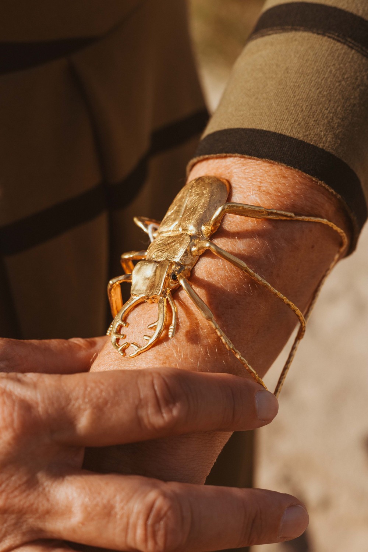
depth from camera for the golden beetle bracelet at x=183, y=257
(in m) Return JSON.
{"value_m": 0.266}
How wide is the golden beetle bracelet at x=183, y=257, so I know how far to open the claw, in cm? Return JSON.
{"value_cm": 7.8}
